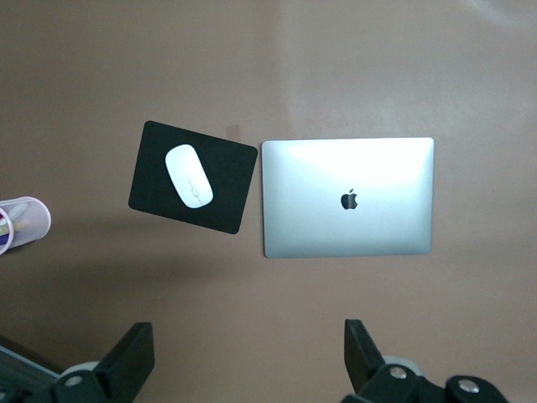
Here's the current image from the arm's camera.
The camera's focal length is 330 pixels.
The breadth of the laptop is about 20.8 cm.
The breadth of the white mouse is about 5.8 cm.
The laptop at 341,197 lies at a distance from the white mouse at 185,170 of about 27.8 cm.
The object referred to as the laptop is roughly 30.4 cm long.
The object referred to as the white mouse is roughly 11.2 cm long.
